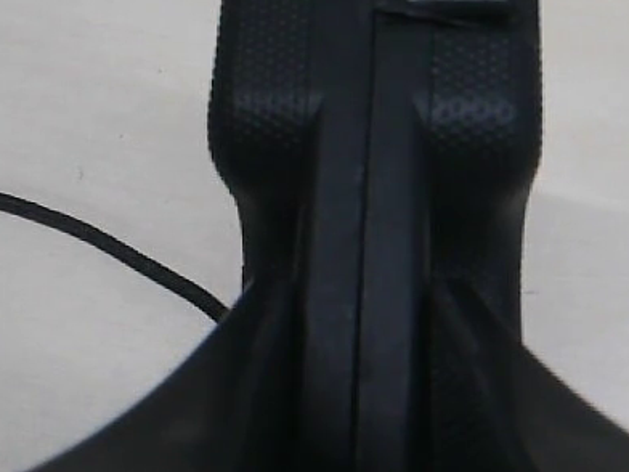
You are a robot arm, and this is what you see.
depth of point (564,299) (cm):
33.4
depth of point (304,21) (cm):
12.2
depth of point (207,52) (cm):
38.1
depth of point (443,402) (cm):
10.4
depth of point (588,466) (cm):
7.0
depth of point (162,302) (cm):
34.8
